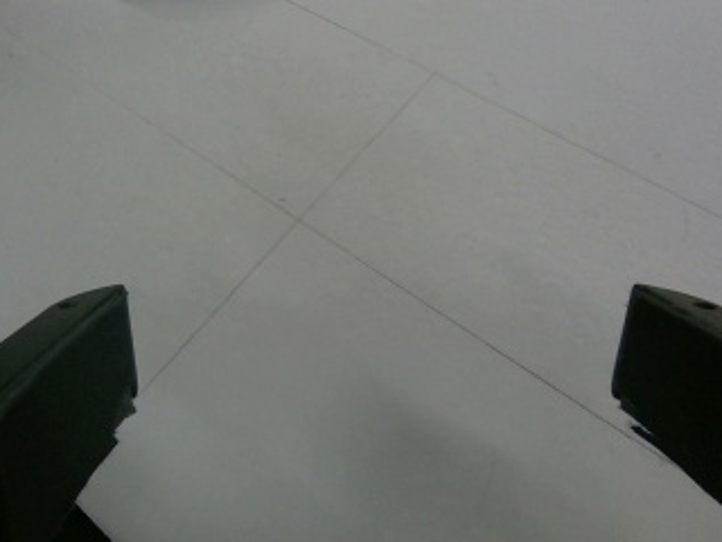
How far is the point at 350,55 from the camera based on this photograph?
8.44 inches

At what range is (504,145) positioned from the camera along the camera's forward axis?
0.196 m

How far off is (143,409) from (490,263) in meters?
0.123

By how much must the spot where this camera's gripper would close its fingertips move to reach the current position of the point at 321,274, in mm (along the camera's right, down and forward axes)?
(-15, -5, 55)

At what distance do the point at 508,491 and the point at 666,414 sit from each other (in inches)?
3.01

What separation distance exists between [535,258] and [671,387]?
0.338 feet

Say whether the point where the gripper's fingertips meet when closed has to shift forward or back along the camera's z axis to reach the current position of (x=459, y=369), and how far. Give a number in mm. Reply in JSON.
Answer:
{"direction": "forward", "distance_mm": 44}

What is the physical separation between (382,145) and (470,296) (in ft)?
0.228

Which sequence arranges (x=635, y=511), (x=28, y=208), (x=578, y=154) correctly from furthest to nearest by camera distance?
(x=578, y=154), (x=28, y=208), (x=635, y=511)

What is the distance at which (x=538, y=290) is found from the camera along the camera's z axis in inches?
6.69

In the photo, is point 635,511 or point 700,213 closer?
point 635,511

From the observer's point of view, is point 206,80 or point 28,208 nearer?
point 28,208

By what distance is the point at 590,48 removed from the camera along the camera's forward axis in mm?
224

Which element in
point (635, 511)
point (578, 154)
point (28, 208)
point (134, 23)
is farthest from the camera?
point (134, 23)

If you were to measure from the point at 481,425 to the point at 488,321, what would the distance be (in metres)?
0.034

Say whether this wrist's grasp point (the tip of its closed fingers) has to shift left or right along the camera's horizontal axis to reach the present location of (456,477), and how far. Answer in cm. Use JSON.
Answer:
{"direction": "right", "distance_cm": 2.6}

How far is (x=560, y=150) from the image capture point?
197mm

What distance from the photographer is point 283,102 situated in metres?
0.201

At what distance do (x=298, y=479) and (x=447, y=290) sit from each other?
0.251 feet

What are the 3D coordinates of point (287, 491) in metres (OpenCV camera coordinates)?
(-0.021, 0.063, 0.138)

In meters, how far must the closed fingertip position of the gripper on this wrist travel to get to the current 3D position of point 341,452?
0.056

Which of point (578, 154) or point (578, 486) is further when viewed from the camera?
point (578, 154)

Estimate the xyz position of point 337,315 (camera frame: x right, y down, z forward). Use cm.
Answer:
(-0.8, 1.5, 16.2)

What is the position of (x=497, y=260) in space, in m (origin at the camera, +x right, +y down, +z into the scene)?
(0.047, -0.004, 0.174)

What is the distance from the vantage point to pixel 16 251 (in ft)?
0.539

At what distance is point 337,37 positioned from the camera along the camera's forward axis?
8.63 inches

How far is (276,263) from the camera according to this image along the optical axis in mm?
169
